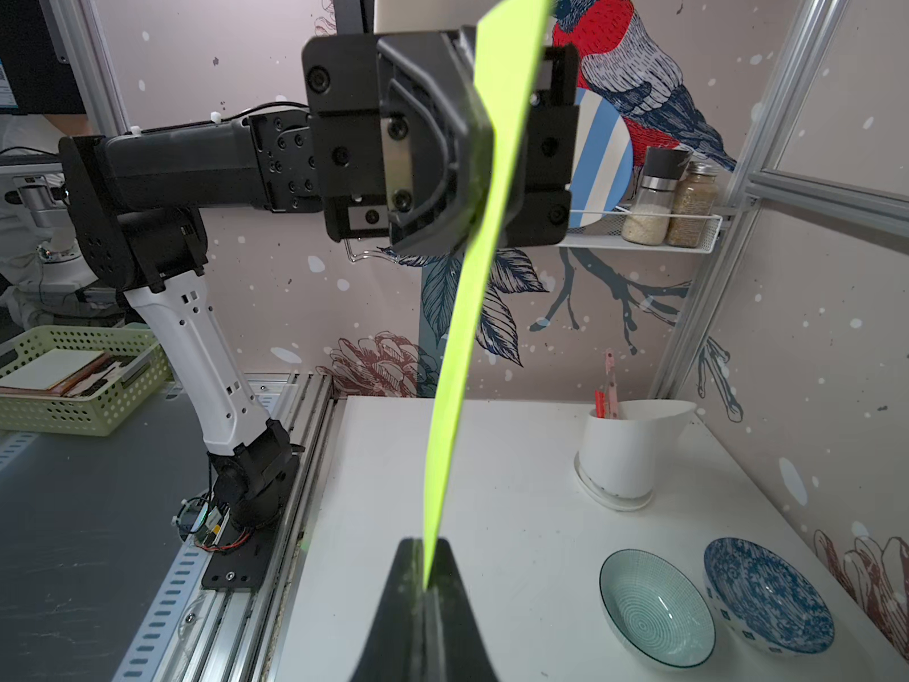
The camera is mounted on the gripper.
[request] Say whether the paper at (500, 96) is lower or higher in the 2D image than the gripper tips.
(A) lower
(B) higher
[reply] B
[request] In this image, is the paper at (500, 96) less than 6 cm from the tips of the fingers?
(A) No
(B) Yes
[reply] A
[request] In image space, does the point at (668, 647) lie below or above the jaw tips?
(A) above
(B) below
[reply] B
